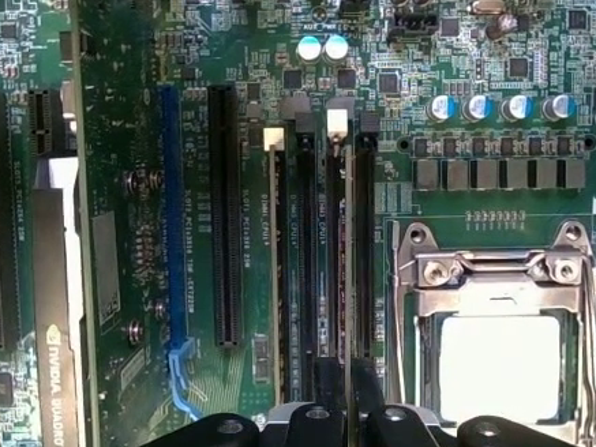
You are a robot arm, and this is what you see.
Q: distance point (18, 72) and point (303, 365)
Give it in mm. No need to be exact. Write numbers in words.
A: one hundred forty-four millimetres
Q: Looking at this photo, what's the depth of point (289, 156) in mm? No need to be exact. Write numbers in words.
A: one hundred eighty-four millimetres
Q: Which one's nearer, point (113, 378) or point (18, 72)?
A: point (113, 378)
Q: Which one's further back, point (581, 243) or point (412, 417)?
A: point (581, 243)
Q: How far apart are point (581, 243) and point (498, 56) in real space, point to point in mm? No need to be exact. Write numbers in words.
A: seventy-three millimetres
